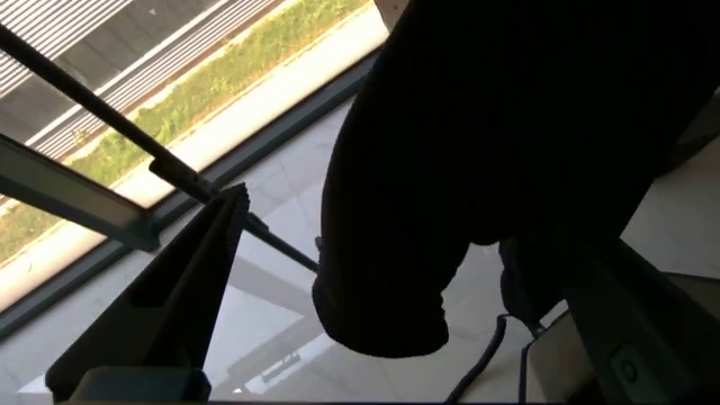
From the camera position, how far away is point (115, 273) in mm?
1126

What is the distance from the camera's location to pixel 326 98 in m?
1.128

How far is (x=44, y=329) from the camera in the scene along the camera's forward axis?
1119mm

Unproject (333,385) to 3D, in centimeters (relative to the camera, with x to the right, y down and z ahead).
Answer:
(-5.7, 40.9, 81.9)

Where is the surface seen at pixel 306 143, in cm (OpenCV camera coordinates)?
(-16.2, -18.5, 113.3)

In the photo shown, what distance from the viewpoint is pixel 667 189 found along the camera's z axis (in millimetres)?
822

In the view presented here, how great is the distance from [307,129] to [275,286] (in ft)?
1.614

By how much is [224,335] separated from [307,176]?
0.485 m

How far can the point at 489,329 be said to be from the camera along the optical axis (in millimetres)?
821

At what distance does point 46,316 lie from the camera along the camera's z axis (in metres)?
1.133

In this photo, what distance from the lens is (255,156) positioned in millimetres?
1144

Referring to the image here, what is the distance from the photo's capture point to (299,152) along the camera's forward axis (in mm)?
1127

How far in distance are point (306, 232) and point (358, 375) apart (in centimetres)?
38.5

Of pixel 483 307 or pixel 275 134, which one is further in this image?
pixel 275 134

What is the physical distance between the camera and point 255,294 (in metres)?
0.956

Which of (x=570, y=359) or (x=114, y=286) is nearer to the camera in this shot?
(x=570, y=359)

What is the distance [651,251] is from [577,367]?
1.174ft

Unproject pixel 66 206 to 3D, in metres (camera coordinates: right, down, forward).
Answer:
(-0.723, 0.008, 0.897)

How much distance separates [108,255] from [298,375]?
72.7cm

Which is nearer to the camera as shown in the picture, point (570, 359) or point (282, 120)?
point (570, 359)

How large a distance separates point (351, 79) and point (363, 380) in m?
0.847
